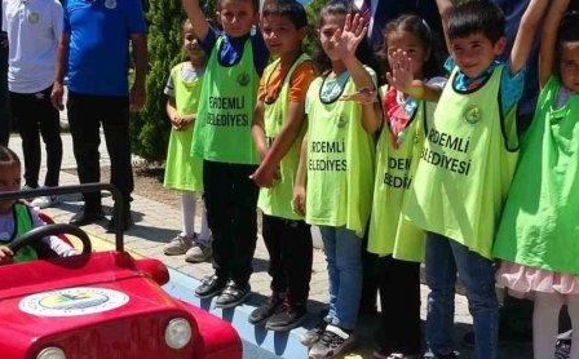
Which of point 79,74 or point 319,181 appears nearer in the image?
point 319,181

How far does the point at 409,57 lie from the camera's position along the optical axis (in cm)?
401

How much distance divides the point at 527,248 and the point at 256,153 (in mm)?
2059

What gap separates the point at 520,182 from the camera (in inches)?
146

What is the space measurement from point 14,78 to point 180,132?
2.16 metres

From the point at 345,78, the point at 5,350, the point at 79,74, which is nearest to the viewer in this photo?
the point at 5,350

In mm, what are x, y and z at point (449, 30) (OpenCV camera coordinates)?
(657, -617, 3752)

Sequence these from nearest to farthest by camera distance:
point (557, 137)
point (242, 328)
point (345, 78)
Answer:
point (557, 137), point (345, 78), point (242, 328)

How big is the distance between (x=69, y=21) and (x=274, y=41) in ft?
9.67

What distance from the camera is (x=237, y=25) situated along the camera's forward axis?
522 cm

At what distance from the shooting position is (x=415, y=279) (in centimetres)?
430

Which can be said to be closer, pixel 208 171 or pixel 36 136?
pixel 208 171

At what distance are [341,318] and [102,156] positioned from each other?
7304mm

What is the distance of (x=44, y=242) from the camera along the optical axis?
4.00m

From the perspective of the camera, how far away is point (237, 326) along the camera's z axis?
520 centimetres

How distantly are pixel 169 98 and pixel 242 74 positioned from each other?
183 cm

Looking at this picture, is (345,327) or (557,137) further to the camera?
(345,327)

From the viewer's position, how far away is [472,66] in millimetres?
3733

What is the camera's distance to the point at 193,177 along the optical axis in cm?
628

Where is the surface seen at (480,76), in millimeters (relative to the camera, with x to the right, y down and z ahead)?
(786, -424, 3754)

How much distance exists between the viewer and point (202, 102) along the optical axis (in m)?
5.48

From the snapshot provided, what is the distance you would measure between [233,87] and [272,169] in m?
0.83

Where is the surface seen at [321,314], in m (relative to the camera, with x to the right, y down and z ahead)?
(0.19, 0.81, 5.31)
